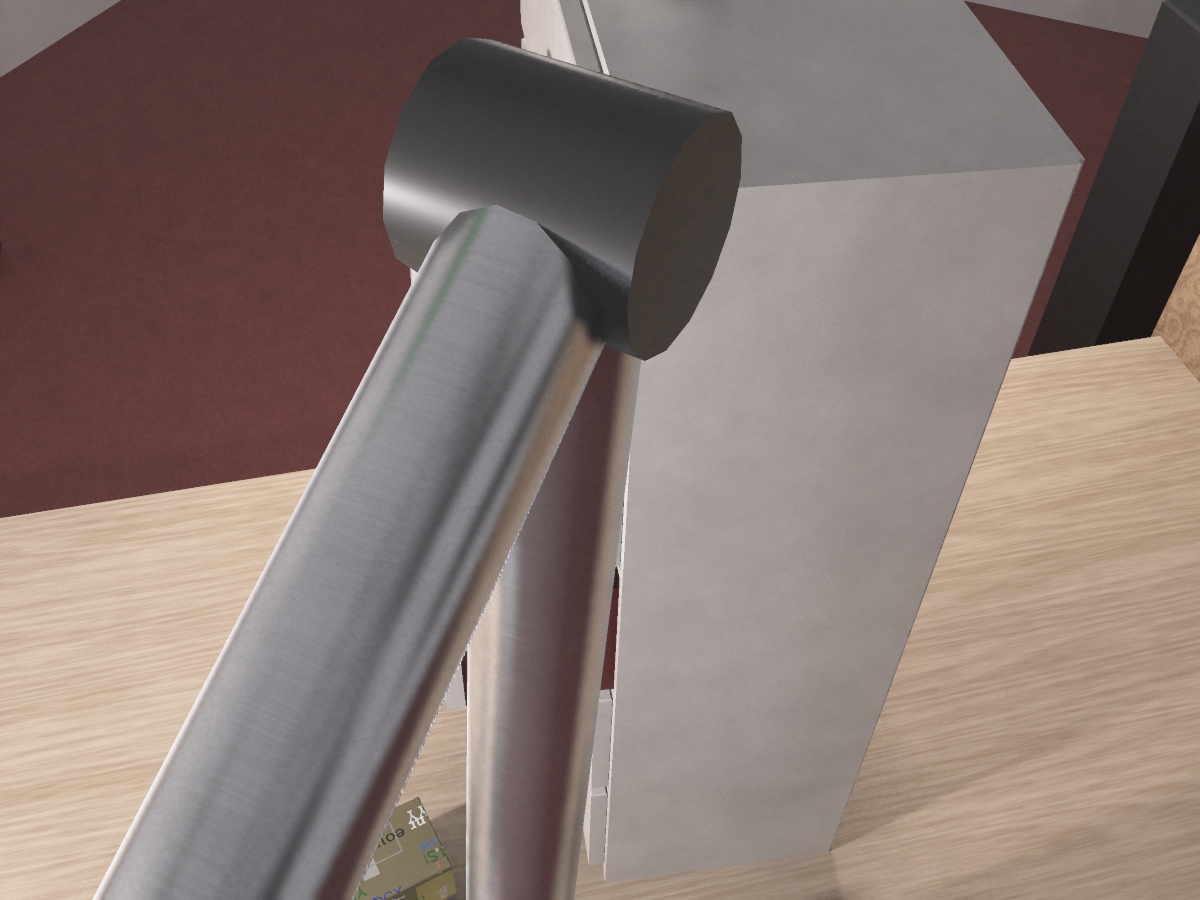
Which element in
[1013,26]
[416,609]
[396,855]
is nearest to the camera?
[416,609]

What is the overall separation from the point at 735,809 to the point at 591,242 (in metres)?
0.664

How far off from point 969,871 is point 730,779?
25.3 cm

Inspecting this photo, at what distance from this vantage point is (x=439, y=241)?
1.032 feet

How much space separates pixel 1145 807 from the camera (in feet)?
3.233

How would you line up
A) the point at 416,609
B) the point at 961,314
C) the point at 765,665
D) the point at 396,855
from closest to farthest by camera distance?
the point at 416,609, the point at 961,314, the point at 765,665, the point at 396,855

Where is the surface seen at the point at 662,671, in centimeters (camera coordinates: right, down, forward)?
(3.8, 13.5, 71.9)

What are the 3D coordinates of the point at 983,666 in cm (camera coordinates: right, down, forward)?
(34.9, 19.7, 107.7)

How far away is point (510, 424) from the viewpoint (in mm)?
291

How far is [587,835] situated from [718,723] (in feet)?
0.665

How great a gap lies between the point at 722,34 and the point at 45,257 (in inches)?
98.03

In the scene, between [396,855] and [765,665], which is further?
[396,855]

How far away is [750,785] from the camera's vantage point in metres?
0.847

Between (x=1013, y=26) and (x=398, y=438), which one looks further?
(x=1013, y=26)

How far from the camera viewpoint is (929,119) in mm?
508

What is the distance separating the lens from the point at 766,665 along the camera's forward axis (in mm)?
732

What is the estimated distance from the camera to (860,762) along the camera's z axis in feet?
2.776

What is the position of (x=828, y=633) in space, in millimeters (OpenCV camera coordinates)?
(138, 111, 716)

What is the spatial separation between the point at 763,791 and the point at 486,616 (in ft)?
1.634

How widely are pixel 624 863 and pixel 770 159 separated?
0.613m

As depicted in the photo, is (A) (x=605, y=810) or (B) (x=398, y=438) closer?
(B) (x=398, y=438)

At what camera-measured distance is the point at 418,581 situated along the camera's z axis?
10.84 inches

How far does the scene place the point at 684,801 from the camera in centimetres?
84.9
